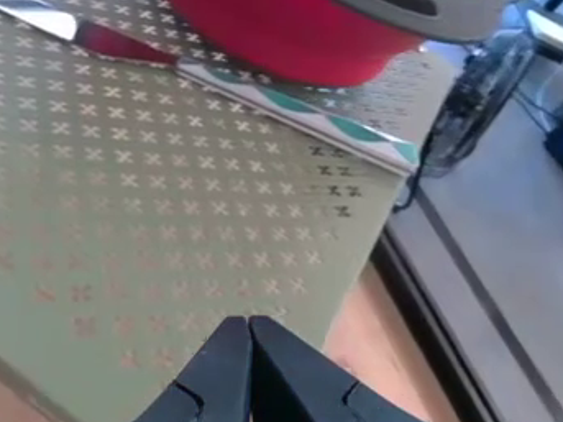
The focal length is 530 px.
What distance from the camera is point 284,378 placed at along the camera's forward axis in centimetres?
7.6

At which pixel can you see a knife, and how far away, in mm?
(54, 28), 213 mm

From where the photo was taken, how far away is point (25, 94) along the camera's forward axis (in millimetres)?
188

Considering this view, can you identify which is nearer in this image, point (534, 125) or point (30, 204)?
point (30, 204)

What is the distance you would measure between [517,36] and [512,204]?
30.21 inches

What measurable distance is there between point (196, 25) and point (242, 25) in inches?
1.05

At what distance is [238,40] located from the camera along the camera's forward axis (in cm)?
23.6

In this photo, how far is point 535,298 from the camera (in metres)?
2.05

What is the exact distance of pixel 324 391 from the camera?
0.235 feet

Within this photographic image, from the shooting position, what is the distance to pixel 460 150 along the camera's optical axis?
197.2 cm

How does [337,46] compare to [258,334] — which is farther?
[337,46]

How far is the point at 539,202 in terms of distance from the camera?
2468mm

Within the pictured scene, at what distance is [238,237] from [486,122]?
193.1 cm

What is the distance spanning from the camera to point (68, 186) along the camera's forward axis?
173mm

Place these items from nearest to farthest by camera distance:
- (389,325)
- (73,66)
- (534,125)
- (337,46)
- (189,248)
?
1. (189,248)
2. (73,66)
3. (337,46)
4. (389,325)
5. (534,125)

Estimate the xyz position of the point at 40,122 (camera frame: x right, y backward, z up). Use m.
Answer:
(-0.087, -0.184, 0.032)

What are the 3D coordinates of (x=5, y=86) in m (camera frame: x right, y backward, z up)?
(-0.102, -0.186, 0.046)

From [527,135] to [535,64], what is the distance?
2.266 feet
